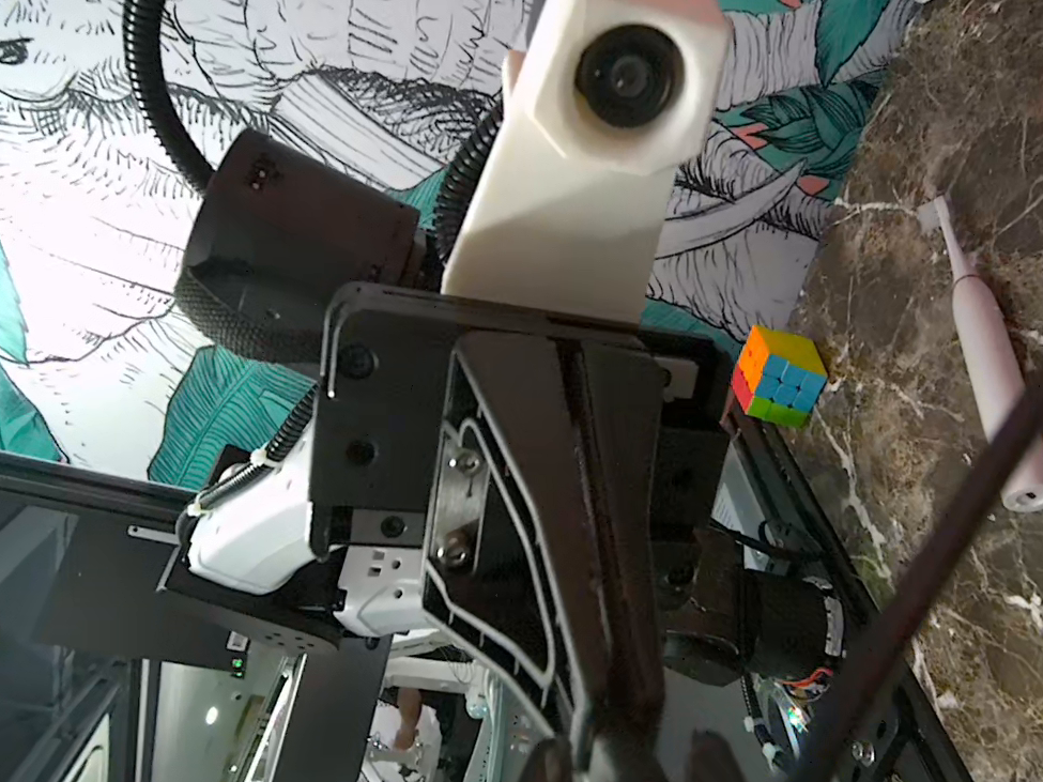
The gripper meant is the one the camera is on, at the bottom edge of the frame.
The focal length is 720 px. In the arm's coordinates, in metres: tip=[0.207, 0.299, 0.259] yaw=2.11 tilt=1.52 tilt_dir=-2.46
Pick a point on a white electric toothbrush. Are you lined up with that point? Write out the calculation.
White electric toothbrush: pixel (981, 326)
Spot straight below the gripper: (622, 766)
Error right in the picture ≈ -0.044 m (measured parallel to the ground, though from here the point appears right of the landing spot)
Error up in the picture ≈ 0.287 m
Picture right, in the arm's axes = (cos(yaw), sin(yaw)) = (cos(2.11), sin(2.11)) = (-0.513, 0.858)
Picture up, in the arm's axes = (-sin(yaw), cos(yaw)) = (-0.858, -0.513)
Move = error right × picture right + error up × picture up = -0.044 × (-0.513, 0.858) + 0.287 × (-0.858, -0.513) = (-0.224, -0.185) m
Target = tip + move = (0.207, 0.299) + (-0.224, -0.185) = (-0.017, 0.114) m
Distance to move = √((-0.224)² + (-0.185)²) = 0.291 m
Lined up (within 0.02 m)? 0.291 ≥ 0.02, so no
